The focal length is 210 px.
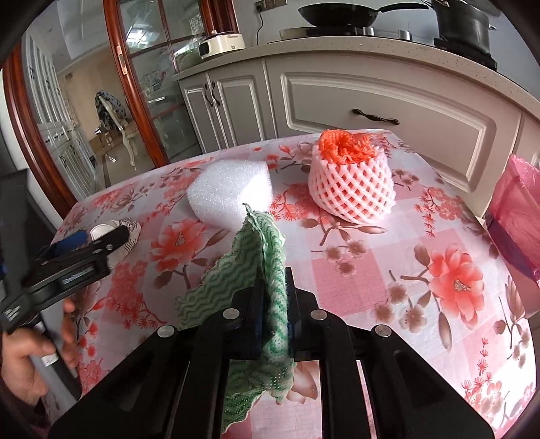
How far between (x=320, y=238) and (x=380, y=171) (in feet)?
0.28

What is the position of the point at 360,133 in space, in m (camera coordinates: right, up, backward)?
(0.168, 0.170, -0.343)

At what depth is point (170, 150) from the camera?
136.0cm

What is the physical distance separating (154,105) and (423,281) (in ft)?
5.20

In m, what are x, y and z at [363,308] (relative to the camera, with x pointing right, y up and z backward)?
(0.071, -0.066, -0.140)

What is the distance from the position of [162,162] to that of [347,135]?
1423 mm

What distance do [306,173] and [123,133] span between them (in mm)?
2633

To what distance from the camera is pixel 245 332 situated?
69 millimetres

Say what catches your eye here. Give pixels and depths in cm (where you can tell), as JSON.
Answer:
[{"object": "white foam block", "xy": [230, 192], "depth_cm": 18.5}, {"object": "pink bag", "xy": [516, 209]}, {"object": "pink foam fruit net", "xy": [351, 182]}, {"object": "cup", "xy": [130, 231]}, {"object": "green wavy-patterned cloth", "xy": [267, 257], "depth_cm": 11.1}]

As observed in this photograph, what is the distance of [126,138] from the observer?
75.76 inches

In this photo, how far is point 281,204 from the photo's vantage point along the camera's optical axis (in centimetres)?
23.5

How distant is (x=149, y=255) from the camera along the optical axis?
21.2 cm

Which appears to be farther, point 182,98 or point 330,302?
point 182,98

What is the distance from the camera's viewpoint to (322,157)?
178 mm

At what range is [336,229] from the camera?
0.20 meters

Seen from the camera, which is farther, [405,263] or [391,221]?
[391,221]

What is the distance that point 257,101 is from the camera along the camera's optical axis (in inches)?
27.47

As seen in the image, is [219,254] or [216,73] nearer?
[219,254]
